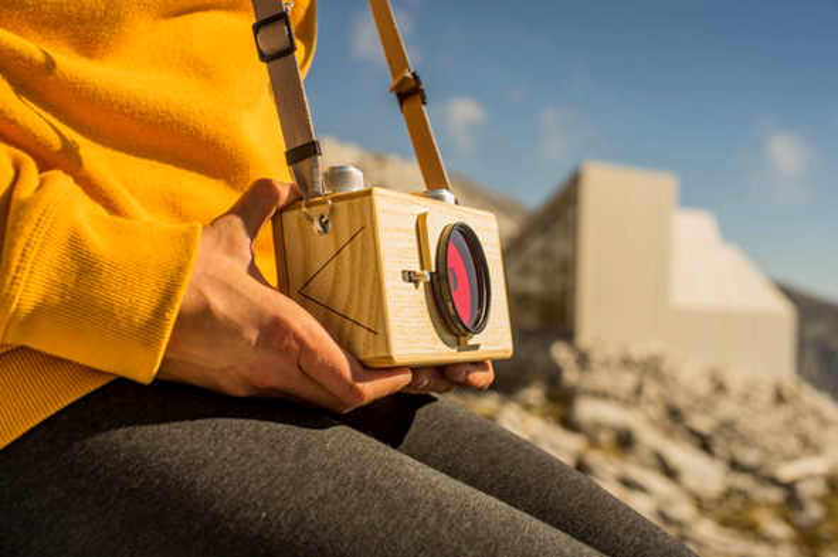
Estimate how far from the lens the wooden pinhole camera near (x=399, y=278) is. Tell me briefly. 63.9 cm from the camera.
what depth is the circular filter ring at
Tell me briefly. 70.2 cm or so.
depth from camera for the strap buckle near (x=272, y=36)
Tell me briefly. The camera is 65.5 cm from the strap buckle near (x=272, y=36).
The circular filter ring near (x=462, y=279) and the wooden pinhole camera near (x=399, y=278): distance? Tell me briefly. About 7.3 cm.
